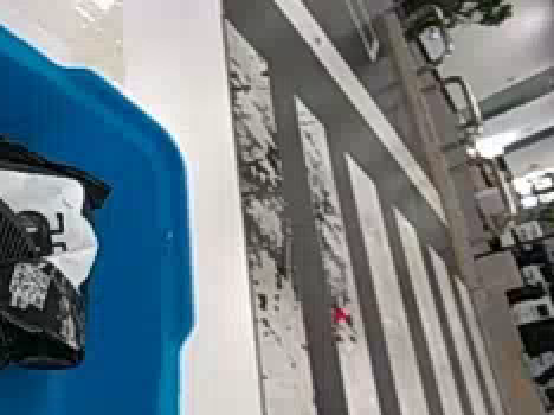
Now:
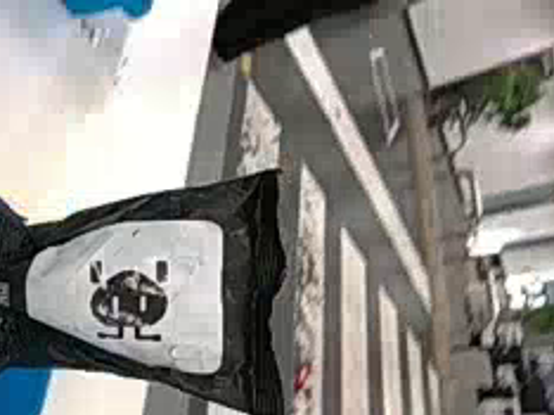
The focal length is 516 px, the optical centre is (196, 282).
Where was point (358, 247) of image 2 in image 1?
[365, 171]
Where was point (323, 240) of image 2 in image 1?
[331, 169]
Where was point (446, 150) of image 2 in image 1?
[429, 61]
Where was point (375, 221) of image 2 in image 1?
[375, 143]
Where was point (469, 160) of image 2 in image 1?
[455, 66]
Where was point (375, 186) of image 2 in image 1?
[368, 107]
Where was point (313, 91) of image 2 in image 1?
[289, 22]
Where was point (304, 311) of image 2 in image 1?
[328, 242]
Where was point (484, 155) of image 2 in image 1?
[468, 58]
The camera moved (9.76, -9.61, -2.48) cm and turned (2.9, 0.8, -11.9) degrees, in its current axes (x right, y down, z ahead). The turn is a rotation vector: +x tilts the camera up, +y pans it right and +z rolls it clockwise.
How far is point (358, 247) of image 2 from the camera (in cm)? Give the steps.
Same point in image 1: (365, 171)
Lens distortion: small
With the camera's turn undone = (365, 171) rotated by (-2.9, -0.8, 11.9) degrees = (372, 234)
Shift in x = 372 - 358 = 14 px
Pixels from centre = 372 - 196 = 176 px
Depth = (focal length * move right - pixels from centre * move ahead) / shift = (516 * 9.76 - 176 * (-2.48)) / 14 = (5036.16 - (-436.48)) / 14 = 5472.64 / 14 = 390.9 cm
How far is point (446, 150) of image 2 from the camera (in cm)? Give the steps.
Same point in image 1: (429, 61)
Lens distortion: small
With the camera's turn undone = (429, 61) rotated by (-2.9, -0.8, 11.9) degrees = (453, 143)
Shift in x = 453 - 446 = 7 px, too small to triangulate
Depth ~ 693.3 cm
